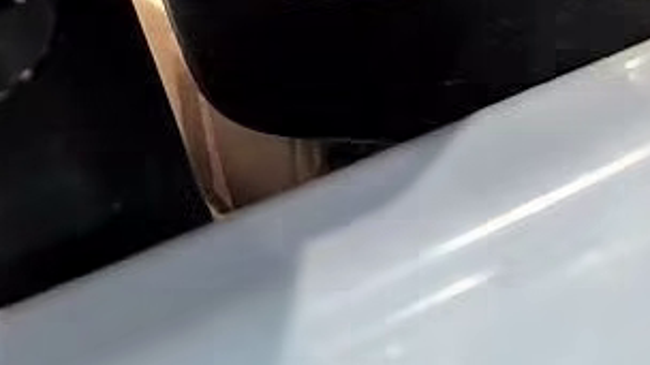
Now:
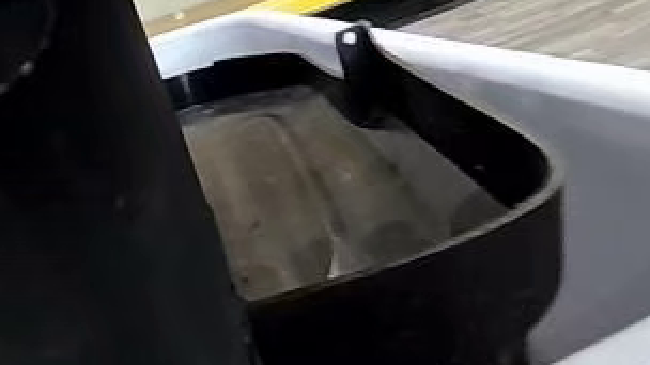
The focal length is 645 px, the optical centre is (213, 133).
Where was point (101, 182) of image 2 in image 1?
on the gripper
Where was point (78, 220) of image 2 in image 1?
on the gripper
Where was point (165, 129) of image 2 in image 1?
on the gripper
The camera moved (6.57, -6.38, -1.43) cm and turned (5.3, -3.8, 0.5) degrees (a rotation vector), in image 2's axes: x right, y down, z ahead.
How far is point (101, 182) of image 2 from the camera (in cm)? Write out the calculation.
Match in image 1: it moves with the camera, so can't triangulate
Depth ~ 6.0 cm
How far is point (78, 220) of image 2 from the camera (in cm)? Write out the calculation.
Match in image 1: it moves with the camera, so can't triangulate
Depth ~ 6.0 cm
